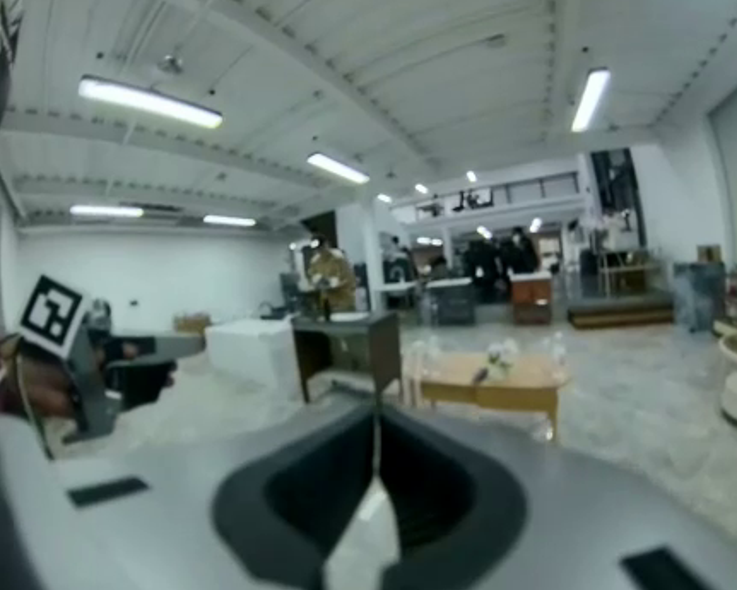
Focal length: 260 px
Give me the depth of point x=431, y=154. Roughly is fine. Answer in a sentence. The camera is separated from point x=431, y=154 by 3.6 m.
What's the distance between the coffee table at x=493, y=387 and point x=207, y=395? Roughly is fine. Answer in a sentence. The 3D distance between the coffee table at x=493, y=387 and point x=207, y=395 comes to 2.8 m.
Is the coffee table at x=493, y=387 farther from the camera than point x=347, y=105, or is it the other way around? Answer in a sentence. Of the coffee table at x=493, y=387 and point x=347, y=105, the one with the larger depth is point x=347, y=105.
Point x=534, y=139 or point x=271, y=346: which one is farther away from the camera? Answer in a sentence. Of point x=534, y=139 and point x=271, y=346, the more distant from the viewpoint is point x=534, y=139.
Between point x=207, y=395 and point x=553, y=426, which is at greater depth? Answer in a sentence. Comparing point x=553, y=426 and point x=207, y=395, the more distant object is point x=207, y=395.
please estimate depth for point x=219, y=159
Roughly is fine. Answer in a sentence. The z-distance from the camera to point x=219, y=159 is 2.9 m.
